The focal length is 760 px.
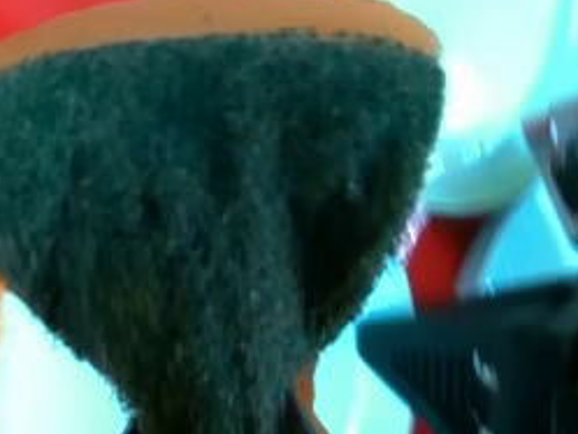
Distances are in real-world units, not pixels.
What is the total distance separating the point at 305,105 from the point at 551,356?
16.3cm

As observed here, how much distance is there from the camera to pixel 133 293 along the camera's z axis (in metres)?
0.07

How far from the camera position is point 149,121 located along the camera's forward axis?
70 millimetres

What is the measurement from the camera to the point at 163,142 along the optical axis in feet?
0.23

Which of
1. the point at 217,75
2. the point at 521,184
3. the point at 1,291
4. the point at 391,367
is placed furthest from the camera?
the point at 521,184

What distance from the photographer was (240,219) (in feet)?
0.24

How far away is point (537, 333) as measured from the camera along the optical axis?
216 millimetres

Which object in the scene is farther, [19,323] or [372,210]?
[19,323]

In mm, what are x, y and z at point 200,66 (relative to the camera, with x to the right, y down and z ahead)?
(-8, -14, 69)

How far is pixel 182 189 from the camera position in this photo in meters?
0.07

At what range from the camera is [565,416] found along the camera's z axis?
0.675 ft

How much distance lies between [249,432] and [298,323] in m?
0.01

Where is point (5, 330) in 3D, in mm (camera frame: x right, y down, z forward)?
(-84, 33, 219)

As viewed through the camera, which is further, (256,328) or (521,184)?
(521,184)

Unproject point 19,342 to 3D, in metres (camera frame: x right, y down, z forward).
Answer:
(-0.080, 0.037, 0.222)

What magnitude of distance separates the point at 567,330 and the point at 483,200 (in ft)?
0.35

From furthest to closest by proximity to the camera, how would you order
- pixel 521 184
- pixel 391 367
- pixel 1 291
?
1. pixel 521 184
2. pixel 391 367
3. pixel 1 291

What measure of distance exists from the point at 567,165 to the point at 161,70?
157 millimetres

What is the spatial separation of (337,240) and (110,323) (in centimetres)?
2.4

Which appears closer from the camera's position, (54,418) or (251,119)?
(251,119)

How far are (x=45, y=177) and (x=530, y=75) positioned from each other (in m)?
0.30

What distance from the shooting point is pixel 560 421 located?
207 mm

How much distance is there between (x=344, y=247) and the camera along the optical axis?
7.8 centimetres
